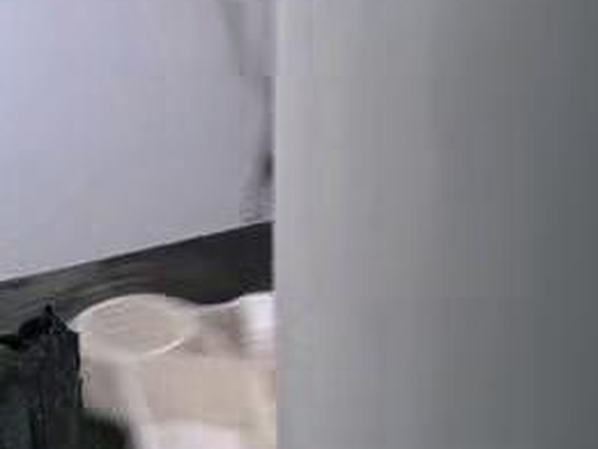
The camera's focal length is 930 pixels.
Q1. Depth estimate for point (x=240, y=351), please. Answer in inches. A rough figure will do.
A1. around 19 inches

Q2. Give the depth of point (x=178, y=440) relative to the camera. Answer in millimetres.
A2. around 422 millimetres

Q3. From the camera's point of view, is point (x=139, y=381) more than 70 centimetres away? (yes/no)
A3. no

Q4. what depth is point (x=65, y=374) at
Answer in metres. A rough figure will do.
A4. around 0.10 metres

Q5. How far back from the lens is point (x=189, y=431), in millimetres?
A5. around 427 millimetres

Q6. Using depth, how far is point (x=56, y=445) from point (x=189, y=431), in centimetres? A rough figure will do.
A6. around 35 centimetres

